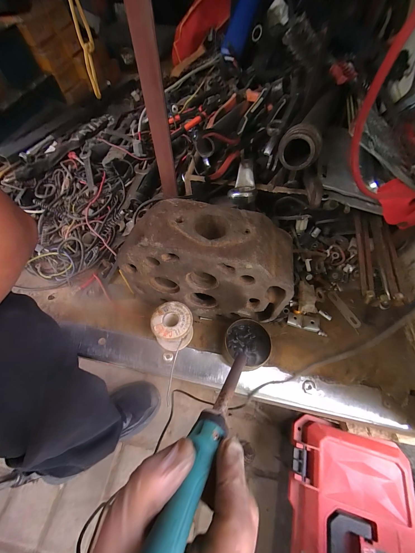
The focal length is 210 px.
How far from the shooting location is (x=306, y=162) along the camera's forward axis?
261 millimetres

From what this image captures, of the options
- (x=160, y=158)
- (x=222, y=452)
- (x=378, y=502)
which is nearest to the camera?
(x=222, y=452)

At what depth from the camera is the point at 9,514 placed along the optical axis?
1.430 ft

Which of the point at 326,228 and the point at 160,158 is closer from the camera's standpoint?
the point at 160,158

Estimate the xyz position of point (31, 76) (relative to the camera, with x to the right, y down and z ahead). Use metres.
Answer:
(-0.494, -0.563, 0.589)

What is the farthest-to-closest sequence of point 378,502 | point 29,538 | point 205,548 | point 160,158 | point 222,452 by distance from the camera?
point 29,538, point 378,502, point 160,158, point 222,452, point 205,548

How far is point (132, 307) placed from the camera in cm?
34.5

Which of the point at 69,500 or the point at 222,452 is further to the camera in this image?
the point at 69,500

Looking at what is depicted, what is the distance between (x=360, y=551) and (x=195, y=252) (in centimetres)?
48.2

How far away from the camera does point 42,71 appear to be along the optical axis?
0.615 m

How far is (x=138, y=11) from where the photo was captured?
0.178 m

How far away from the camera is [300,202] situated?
335 mm

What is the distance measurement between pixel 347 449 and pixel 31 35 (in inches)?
49.18

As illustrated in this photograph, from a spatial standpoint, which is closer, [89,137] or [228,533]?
[228,533]

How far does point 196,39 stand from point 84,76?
420mm

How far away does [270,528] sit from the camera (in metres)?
0.421

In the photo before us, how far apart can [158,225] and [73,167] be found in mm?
439

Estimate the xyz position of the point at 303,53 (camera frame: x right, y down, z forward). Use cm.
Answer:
(18.2, -42.0, 39.5)

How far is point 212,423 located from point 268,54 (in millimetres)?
698

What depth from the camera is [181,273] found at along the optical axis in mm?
240

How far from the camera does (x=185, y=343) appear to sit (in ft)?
1.005

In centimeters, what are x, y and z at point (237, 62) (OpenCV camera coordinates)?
(7.2, -52.0, 51.0)

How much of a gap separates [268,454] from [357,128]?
61.7 cm
